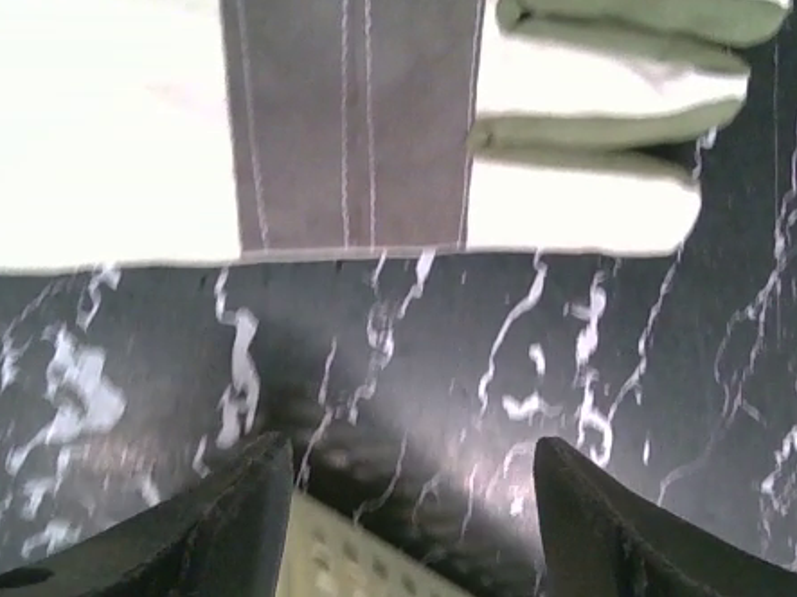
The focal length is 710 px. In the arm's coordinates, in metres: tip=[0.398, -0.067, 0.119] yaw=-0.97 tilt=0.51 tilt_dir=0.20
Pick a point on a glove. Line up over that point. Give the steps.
Glove: pixel (349, 87)
Going straight down, the gripper lands at: (350, 297)
Error right in the picture ≈ 0.001 m
Error up in the picture ≈ 0.069 m
Picture right, in the arm's axes = (cos(yaw), sin(yaw)) = (cos(-0.97), sin(-0.97)) = (0.565, -0.825)
Picture up, in the arm's axes = (-sin(yaw), cos(yaw)) = (0.825, 0.565)
Move = error right × picture right + error up × picture up = 0.001 × (0.565, -0.825) + 0.069 × (0.825, 0.565) = (0.057, 0.038) m
Target = tip + move = (0.398, -0.067) + (0.057, 0.038) = (0.455, -0.029) m
Distance to move = √(0.057² + 0.038²) = 0.069 m
Already lined up (within 0.02 m)? 0.069 ≥ 0.02, so no
